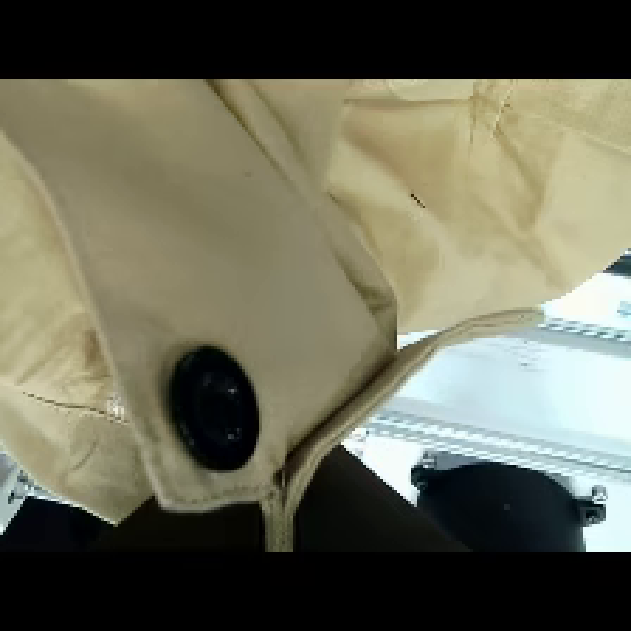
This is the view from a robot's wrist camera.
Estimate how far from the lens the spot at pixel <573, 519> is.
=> 38.8cm
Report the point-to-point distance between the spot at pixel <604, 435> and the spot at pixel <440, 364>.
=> 10.5cm
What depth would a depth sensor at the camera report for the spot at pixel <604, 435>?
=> 38.3cm
